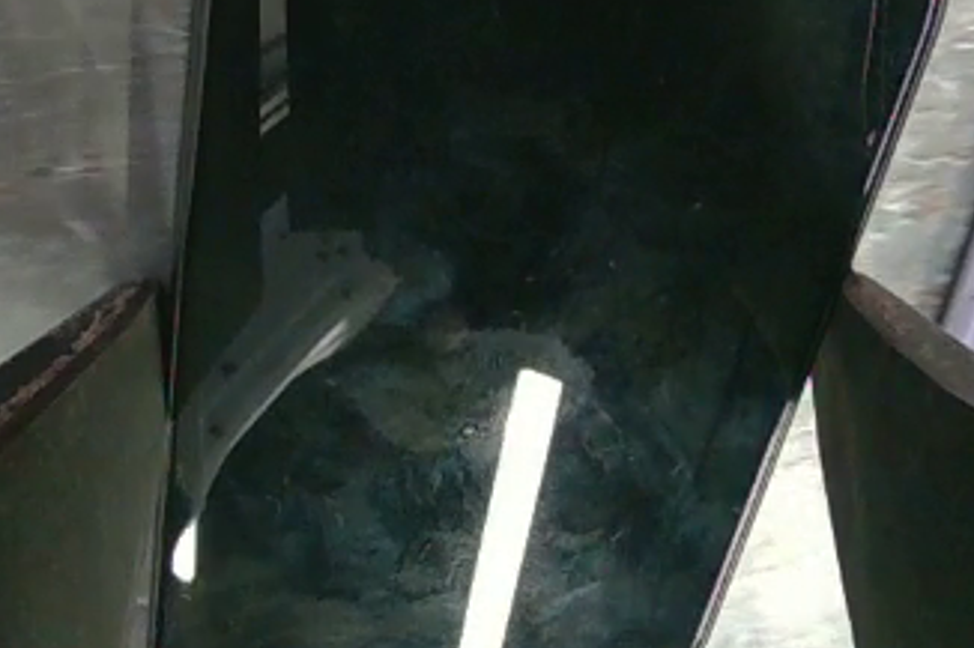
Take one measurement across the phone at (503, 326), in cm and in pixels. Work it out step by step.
True span: about 6.9 cm
Endpoints: (180, 269), (804, 379)
Span in the image = sqrt((804 - 180)^2 + (379 - 269)^2) = 634 px
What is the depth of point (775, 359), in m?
0.143
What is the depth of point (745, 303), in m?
0.138
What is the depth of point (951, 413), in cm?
10.1
